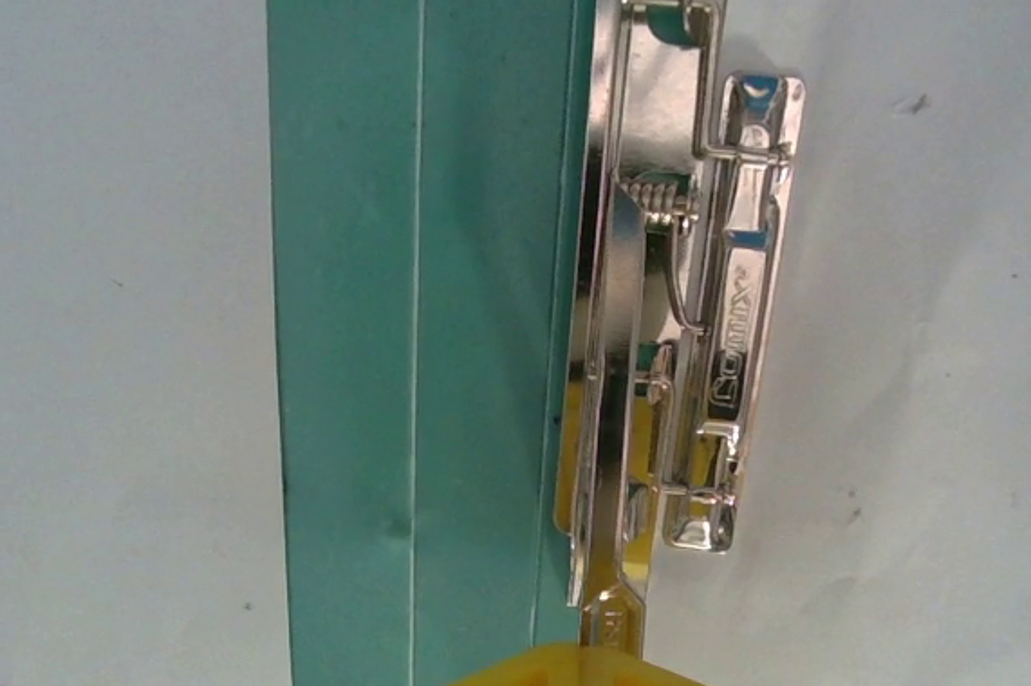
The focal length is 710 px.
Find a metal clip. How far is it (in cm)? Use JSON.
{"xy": [688, 157], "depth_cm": 9.3}
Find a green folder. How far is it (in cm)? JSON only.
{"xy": [430, 112], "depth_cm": 9.4}
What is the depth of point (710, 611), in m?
0.117
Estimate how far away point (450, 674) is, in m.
0.118
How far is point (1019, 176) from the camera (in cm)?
9.9
